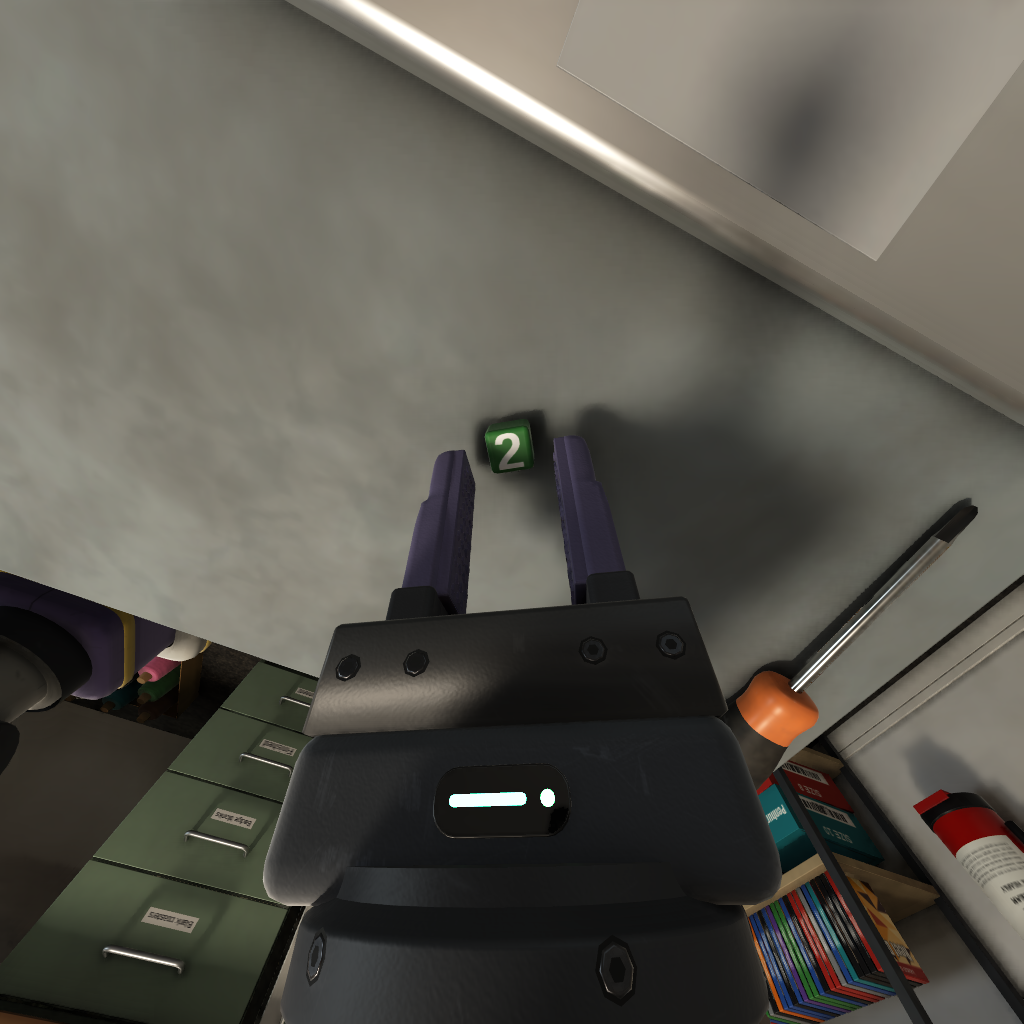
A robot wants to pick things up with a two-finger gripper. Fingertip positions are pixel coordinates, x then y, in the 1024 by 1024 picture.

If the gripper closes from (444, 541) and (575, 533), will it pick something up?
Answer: No

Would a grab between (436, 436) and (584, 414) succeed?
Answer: Yes

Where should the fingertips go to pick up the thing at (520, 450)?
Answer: [[463, 450], [561, 431]]

